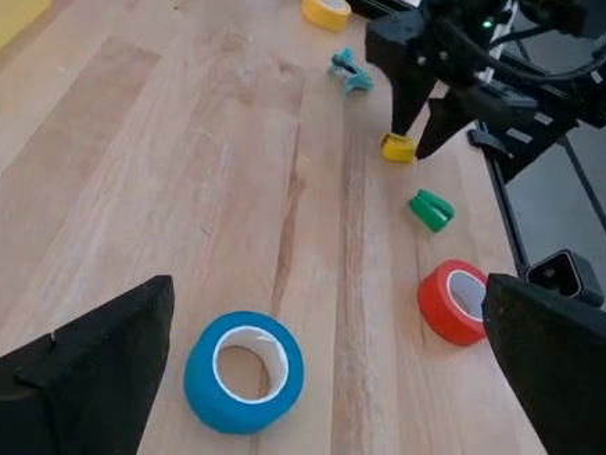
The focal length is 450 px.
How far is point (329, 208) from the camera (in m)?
0.371
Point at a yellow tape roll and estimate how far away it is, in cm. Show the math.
Position in the image: (326, 10)
Opposite edges: (304, 0), (348, 17)
Span in pixels = √((348 − 304)² + (17 − 0)²) = 47 px
Physical span ≈ 5.9 cm
Distance = focal length × physical span ÷ span in pixels = 450 × 5.9 ÷ 47 = 56.5 cm
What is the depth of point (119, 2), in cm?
43.9
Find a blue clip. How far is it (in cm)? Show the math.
Position in the image: (357, 79)
Opposite edges: (336, 53), (358, 88)
Span in pixels = √((358 − 336)² + (88 − 53)²) = 41 px
Physical span ≈ 4.7 cm
Distance = focal length × physical span ÷ span in pixels = 450 × 4.7 ÷ 41 = 51.6 cm
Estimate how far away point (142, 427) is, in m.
0.089
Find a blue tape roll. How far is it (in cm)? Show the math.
Position in the image: (230, 414)
Opposite edges: (209, 426), (278, 324)
Span in pixels = √((278 − 209)² + (426 − 324)²) = 123 px
Physical span ≈ 6.4 cm
Distance = focal length × physical span ÷ span in pixels = 450 × 6.4 ÷ 123 = 23.4 cm
